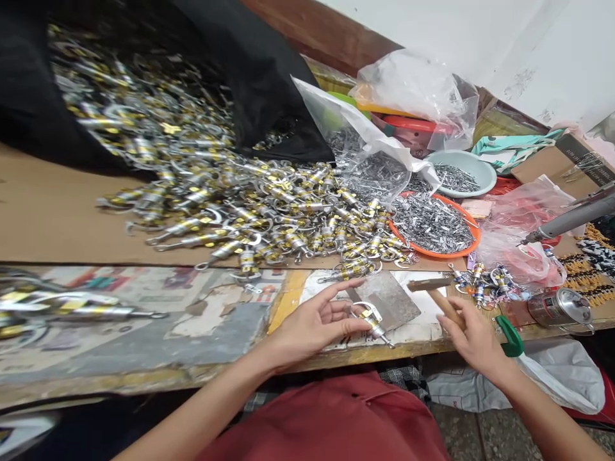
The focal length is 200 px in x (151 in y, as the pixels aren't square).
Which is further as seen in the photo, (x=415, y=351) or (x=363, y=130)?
(x=363, y=130)

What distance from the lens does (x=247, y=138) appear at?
1.516 ft

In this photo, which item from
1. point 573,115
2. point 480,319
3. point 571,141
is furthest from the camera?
point 573,115

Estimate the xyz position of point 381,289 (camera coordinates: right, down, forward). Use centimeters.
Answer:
(9.2, 11.6, 30.0)

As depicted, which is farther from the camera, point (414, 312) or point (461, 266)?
point (461, 266)

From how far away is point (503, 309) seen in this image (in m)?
0.288

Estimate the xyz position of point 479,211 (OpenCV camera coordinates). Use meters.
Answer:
(0.408, -0.072, 0.418)

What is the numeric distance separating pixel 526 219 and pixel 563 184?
0.139m

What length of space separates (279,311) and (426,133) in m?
0.579

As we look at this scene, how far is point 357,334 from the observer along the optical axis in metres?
0.313

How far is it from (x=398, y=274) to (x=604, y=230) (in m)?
1.044

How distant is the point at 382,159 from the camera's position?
0.523 m

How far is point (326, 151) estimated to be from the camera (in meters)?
0.478

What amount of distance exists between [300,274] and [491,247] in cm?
39.5

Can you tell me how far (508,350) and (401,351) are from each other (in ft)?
0.702

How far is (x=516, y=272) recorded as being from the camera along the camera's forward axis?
0.987ft

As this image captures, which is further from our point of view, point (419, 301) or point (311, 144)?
point (311, 144)

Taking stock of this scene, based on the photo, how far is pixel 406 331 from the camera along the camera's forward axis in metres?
0.303

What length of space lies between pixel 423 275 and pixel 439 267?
42mm

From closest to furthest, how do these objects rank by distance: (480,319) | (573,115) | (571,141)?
(480,319) < (571,141) < (573,115)

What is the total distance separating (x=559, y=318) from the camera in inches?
8.23

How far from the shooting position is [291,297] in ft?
1.201

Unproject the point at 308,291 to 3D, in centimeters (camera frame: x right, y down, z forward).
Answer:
(-0.1, 12.3, 36.6)
